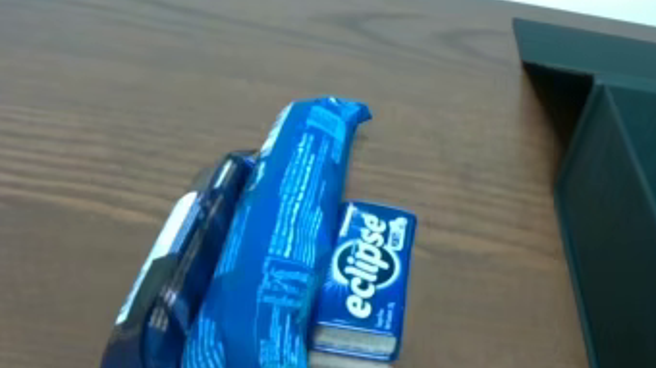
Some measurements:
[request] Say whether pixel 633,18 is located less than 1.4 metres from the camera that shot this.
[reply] Yes.
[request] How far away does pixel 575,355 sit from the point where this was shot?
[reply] Roughly 0.283 metres.
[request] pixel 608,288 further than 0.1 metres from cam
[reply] Yes.
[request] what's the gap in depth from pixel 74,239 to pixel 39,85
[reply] Roughly 0.095 metres.
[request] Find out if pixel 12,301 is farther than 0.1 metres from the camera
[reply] Yes.
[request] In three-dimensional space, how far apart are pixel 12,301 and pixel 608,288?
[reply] Roughly 0.266 metres.
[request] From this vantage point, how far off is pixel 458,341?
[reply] Roughly 0.286 metres.
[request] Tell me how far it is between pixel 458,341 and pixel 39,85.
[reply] Roughly 0.300 metres.
